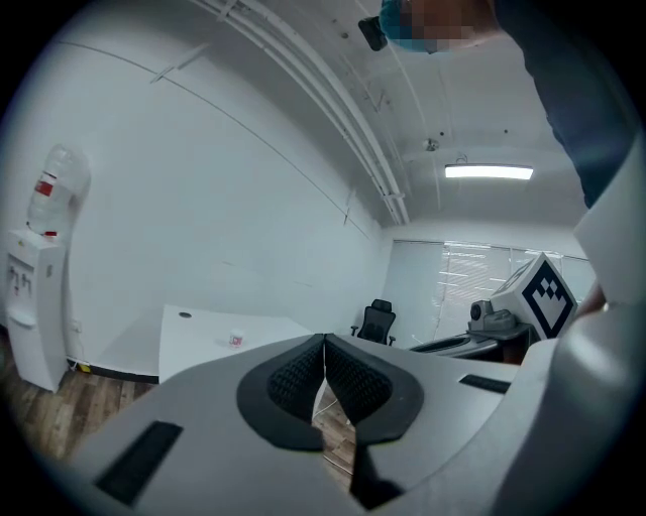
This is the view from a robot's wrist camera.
Compute the depth of the surface at x=457, y=271 in camera coordinates. [centimetres]
202 cm
Of the surface at x=210, y=253 and the surface at x=342, y=316, which lies nearer to the camera?
The surface at x=210, y=253
What depth does the camera see the surface at x=329, y=318 at? [centimetres]
197 cm
distance from camera to the surface at x=393, y=163? [centimetres]
233 cm
Which is farther from the spot the photo was taken from, the surface at x=390, y=250 or the surface at x=351, y=225?
The surface at x=390, y=250
